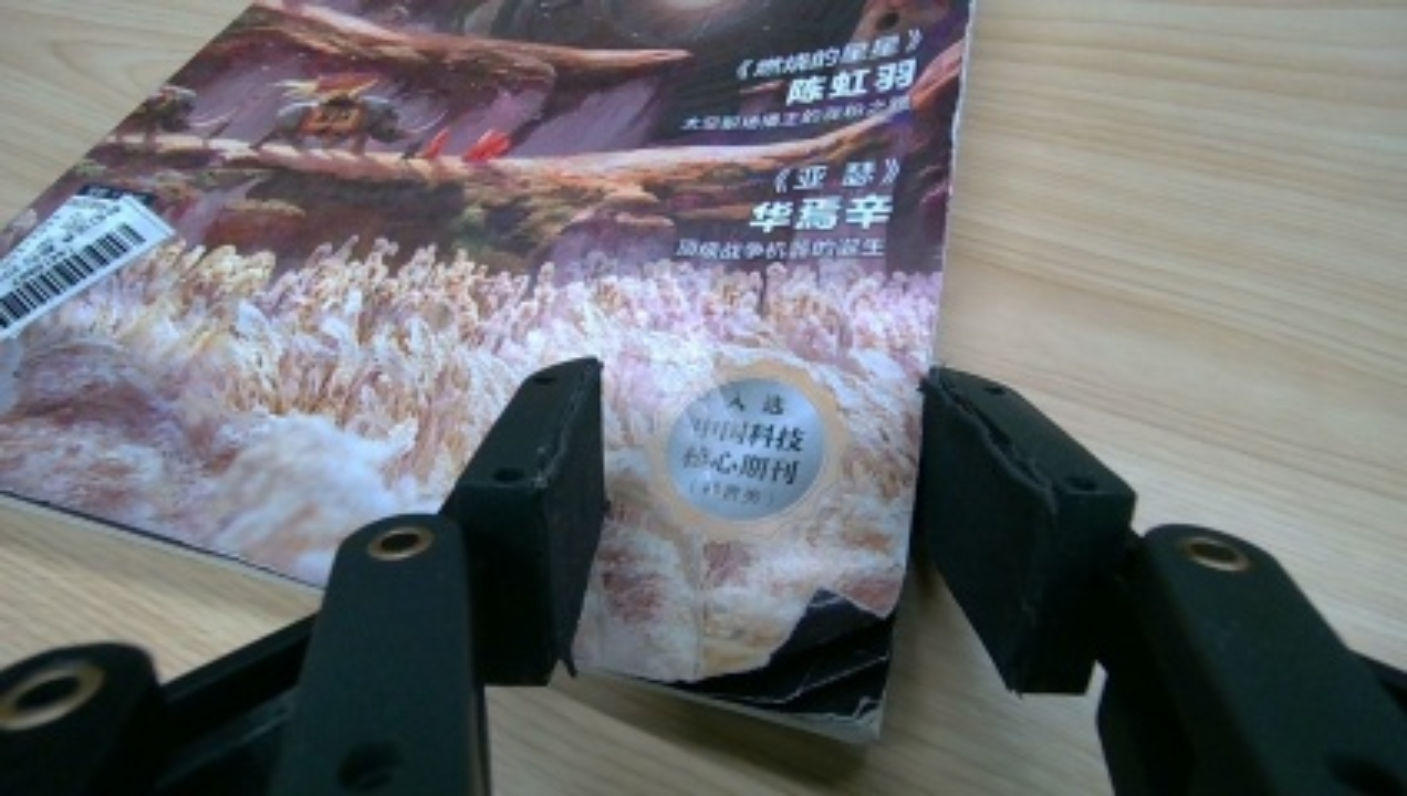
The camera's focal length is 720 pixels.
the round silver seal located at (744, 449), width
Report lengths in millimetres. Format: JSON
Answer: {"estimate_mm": 22}
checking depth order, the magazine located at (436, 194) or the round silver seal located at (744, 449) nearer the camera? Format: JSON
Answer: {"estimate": "round silver seal"}
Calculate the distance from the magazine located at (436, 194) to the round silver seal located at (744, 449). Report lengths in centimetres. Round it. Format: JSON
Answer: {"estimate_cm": 10}
